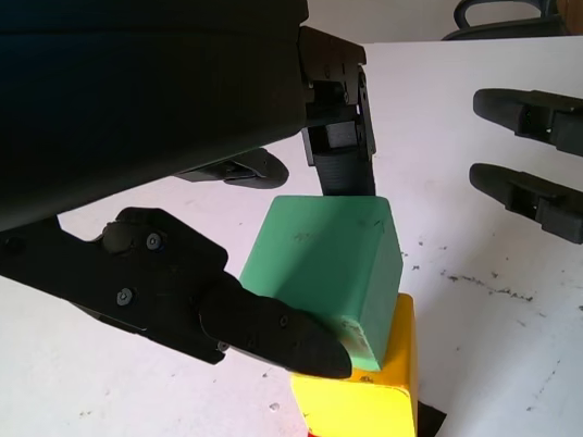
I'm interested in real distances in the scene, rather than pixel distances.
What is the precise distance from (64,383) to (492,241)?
1.096 feet

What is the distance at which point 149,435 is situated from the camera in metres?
0.259

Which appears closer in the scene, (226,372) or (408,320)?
(408,320)

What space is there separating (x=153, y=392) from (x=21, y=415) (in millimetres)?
104

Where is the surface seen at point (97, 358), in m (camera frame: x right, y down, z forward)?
(-0.148, 0.107, 0.315)

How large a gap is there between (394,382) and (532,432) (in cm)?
11.4

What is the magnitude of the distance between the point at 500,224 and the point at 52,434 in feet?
1.162

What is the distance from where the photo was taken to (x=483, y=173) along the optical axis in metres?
0.283

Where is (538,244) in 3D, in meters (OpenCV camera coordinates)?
(0.175, 0.018, 0.311)

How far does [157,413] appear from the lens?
0.883 ft

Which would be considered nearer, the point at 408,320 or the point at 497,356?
the point at 408,320

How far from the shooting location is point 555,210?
0.788 feet

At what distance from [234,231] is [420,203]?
16.5 centimetres

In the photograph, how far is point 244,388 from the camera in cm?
26.8

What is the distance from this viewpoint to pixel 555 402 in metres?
0.227

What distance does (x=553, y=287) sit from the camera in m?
0.281

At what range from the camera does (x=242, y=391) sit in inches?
10.50

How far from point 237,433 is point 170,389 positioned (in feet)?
0.198

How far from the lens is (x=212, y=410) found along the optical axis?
262 millimetres

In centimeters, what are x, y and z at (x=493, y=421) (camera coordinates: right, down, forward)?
(10.6, 10.7, 22.7)
